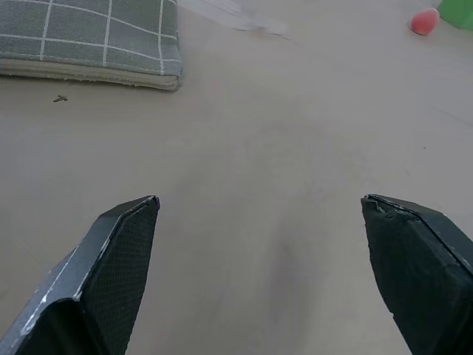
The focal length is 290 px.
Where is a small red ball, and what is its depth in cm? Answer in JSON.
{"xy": [424, 21], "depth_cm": 39.5}
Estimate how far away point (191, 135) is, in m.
0.195
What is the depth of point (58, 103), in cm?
19.0
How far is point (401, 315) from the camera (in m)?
0.073
